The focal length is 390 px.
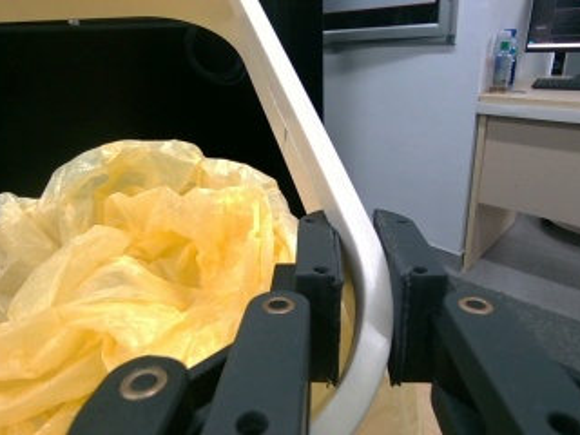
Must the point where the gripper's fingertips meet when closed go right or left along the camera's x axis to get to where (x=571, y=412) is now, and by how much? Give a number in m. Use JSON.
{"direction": "right", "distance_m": 0.018}

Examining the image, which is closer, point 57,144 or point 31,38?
point 31,38

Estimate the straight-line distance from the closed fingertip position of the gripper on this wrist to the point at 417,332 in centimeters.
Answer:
3.8

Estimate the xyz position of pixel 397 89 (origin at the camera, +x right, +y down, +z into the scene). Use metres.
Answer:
(0.436, -0.516, 1.557)

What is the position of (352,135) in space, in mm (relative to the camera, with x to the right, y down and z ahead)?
(292, -383, 1813)

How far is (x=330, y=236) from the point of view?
94 mm

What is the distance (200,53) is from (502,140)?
1.147m

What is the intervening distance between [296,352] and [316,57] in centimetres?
155.4

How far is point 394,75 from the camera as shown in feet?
5.081

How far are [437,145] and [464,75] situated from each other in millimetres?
281

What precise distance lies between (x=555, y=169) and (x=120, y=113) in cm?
147.2

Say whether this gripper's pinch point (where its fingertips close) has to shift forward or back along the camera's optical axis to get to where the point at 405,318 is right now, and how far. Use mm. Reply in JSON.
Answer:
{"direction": "back", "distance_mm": 33}

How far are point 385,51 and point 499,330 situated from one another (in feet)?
5.454

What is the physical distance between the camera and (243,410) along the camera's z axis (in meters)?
0.050

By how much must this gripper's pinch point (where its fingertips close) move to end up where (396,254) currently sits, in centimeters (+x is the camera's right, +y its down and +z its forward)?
(0.6, 0.0, -2.7)

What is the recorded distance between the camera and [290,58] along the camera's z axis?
58.84 inches

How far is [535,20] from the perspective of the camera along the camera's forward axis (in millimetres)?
1478

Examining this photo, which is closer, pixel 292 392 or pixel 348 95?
pixel 292 392

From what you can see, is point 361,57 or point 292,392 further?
point 361,57

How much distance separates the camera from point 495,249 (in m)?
1.758

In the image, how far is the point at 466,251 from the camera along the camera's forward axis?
159.5cm

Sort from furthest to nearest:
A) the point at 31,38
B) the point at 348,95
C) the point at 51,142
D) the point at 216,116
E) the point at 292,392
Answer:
the point at 348,95 > the point at 216,116 > the point at 51,142 > the point at 31,38 > the point at 292,392

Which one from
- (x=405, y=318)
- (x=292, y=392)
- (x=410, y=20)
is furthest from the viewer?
(x=410, y=20)

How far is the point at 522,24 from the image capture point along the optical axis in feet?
4.821

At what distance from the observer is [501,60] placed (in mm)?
1312

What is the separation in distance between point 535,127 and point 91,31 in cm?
143.5

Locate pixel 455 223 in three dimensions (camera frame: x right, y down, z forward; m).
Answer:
(0.687, 0.026, 1.583)
